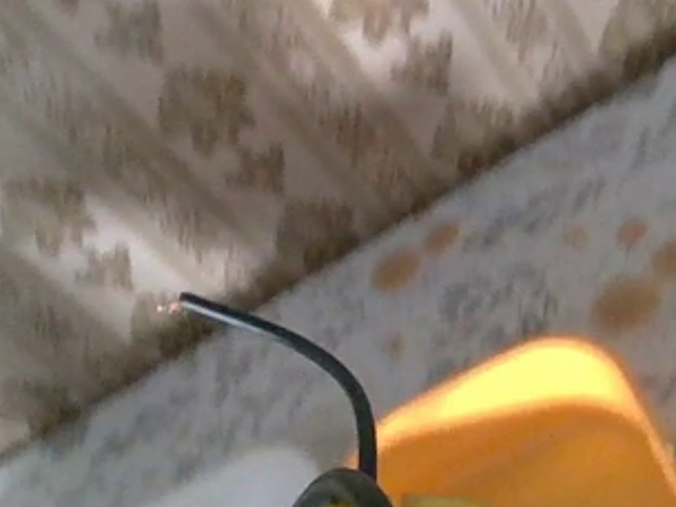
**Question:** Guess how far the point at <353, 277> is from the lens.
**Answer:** 25.4 inches

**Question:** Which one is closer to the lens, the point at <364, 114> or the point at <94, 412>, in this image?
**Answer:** the point at <364, 114>

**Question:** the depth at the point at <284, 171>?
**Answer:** 24.8 inches

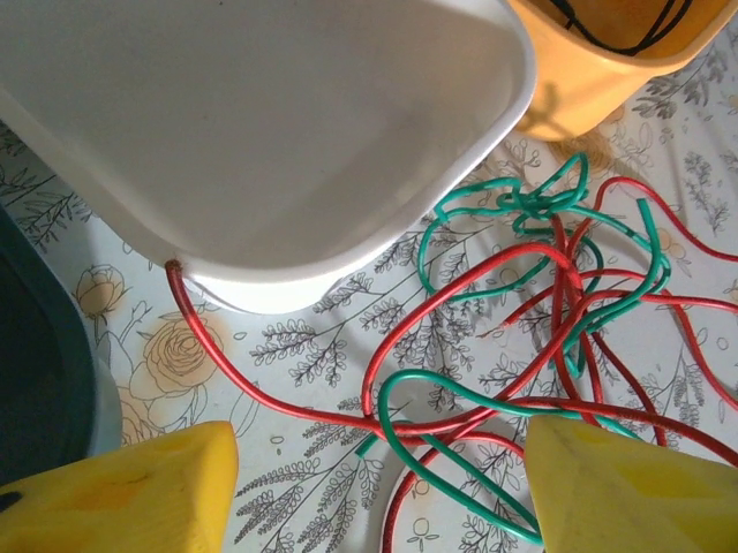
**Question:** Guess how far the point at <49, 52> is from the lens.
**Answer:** 7.6 inches

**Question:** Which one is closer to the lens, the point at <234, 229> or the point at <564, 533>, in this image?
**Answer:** the point at <564, 533>

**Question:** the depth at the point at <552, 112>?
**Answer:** 8.2 inches

